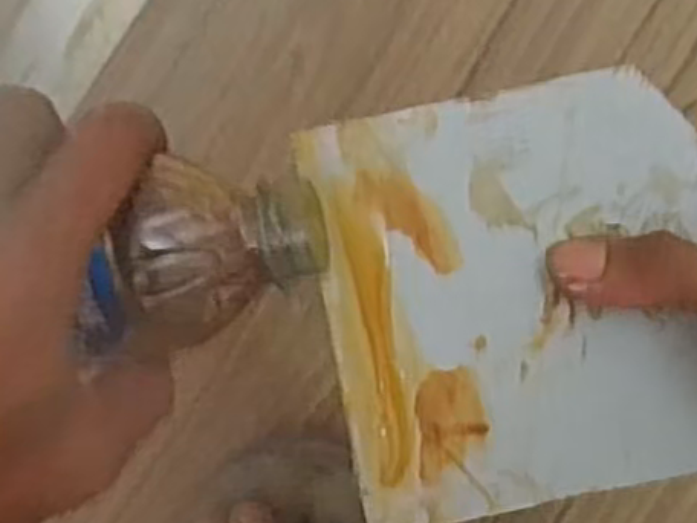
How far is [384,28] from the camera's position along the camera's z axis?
1.532ft

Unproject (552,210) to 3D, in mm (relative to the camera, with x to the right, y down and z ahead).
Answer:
(63, -16, 316)

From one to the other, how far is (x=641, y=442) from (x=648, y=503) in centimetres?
17.1

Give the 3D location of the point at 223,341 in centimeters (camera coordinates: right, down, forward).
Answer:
(-5.4, 3.7, 48.8)

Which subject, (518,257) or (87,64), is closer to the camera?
(518,257)

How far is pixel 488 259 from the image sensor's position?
0.318 meters

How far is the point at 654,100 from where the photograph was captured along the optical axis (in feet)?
1.016

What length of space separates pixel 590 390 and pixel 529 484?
34mm

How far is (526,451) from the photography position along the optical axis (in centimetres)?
31.5

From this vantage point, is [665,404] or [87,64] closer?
[665,404]

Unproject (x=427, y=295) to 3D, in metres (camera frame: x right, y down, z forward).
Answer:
(0.024, 0.011, 0.320)

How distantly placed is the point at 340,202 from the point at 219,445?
0.656ft

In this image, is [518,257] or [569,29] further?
[569,29]

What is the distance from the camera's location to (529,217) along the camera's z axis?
0.317 m

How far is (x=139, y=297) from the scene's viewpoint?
0.964 ft

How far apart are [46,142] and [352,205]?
0.287 ft

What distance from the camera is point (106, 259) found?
0.290 metres

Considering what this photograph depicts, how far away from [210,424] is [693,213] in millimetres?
260

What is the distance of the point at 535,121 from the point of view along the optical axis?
31.6 centimetres

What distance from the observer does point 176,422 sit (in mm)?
493

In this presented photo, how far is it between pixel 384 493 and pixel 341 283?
0.066 meters
